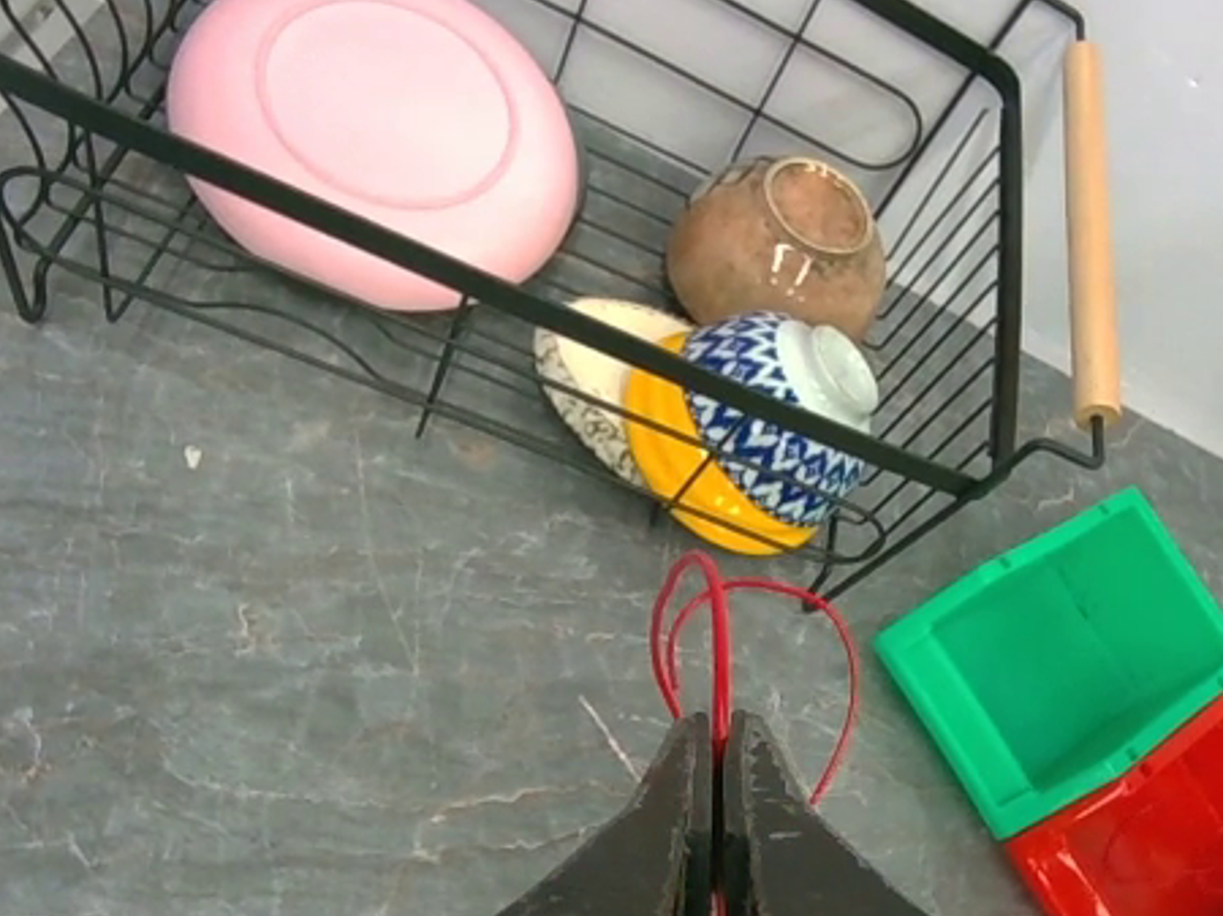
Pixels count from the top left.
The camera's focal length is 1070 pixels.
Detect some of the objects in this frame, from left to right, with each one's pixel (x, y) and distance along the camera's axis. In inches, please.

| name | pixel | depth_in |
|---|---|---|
| white speckled plate | [561, 362] | 20.6 |
| yellow bowl | [667, 449] | 19.9 |
| blue and white bowl | [786, 474] | 19.6 |
| brown ceramic bowl | [797, 237] | 21.8 |

